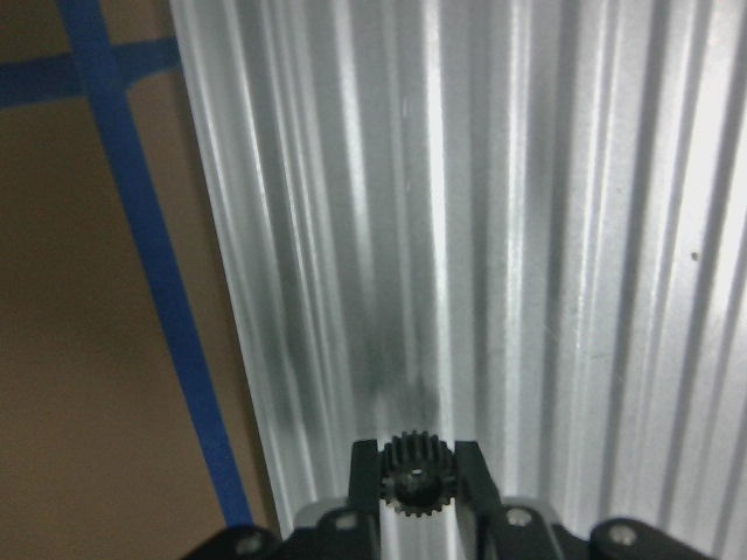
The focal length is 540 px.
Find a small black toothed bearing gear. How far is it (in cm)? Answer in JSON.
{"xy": [418, 471], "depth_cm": 14.8}
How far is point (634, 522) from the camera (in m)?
0.107
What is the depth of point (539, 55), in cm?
12.7
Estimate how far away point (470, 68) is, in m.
0.128
